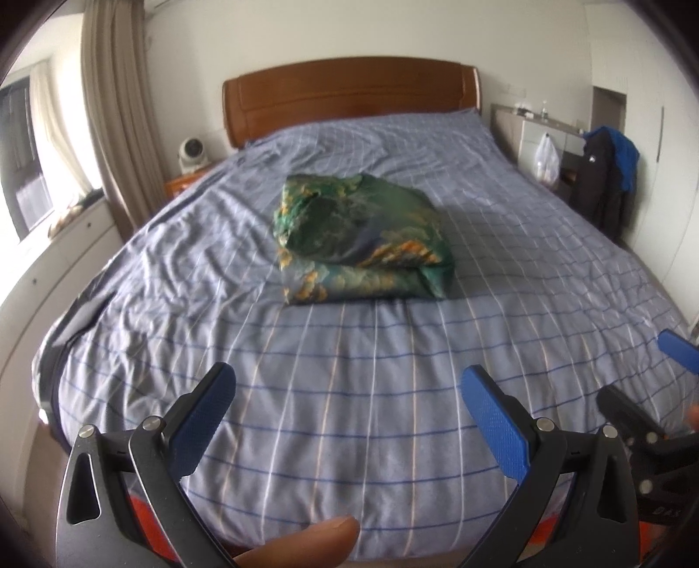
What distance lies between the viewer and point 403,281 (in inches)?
13.41

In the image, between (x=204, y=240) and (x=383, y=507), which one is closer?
(x=383, y=507)

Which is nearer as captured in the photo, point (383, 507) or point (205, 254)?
point (383, 507)

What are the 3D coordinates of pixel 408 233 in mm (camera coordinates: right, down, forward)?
(81, -75, 339)

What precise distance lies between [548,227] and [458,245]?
12.11 inches

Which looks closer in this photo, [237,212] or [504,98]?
[237,212]

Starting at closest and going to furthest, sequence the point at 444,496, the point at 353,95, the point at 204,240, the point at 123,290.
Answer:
1. the point at 444,496
2. the point at 123,290
3. the point at 204,240
4. the point at 353,95

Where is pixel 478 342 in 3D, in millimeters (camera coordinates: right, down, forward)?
(152, 60, 278)

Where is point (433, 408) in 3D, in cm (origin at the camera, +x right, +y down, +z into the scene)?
(8.0, 10.9, 22.2)

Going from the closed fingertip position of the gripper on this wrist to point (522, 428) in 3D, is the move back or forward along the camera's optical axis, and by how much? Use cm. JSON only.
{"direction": "back", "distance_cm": 7.5}

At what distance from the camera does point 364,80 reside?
136.8cm

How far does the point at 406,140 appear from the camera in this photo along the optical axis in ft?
4.286

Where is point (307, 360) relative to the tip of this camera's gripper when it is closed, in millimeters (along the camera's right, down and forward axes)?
(-41, 40, 149)

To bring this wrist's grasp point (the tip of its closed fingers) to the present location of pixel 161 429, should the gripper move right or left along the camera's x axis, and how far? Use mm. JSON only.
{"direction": "left", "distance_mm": 52}

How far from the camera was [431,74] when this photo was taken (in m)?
1.321

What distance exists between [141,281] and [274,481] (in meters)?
0.506

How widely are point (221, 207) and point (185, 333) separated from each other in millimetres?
498

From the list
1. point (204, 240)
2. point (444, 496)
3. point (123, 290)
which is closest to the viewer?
point (444, 496)

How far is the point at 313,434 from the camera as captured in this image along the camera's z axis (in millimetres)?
212

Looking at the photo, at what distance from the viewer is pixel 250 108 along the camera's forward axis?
1.471m

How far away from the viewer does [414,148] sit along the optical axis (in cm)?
122.5

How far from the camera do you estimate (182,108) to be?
4.867ft

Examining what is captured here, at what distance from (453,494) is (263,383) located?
210 millimetres

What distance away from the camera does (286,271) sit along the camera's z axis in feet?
1.173

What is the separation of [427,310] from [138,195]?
2.368 m

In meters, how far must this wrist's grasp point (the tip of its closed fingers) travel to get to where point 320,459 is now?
0.126

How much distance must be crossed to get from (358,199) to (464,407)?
29.9 centimetres
